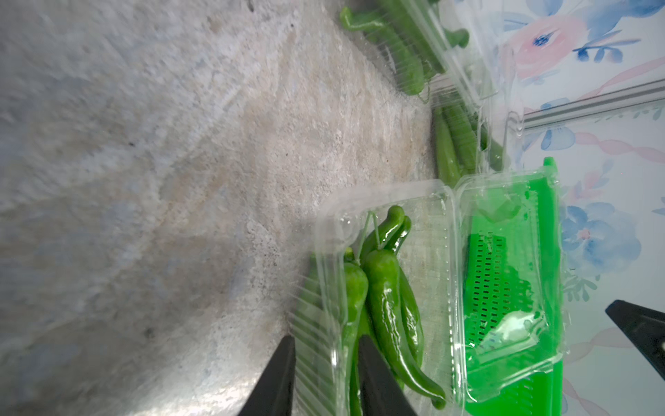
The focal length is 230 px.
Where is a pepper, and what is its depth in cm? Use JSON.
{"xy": [382, 265], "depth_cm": 13.4}
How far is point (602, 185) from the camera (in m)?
0.519
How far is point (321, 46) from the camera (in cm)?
15.6
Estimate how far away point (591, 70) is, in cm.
46.8
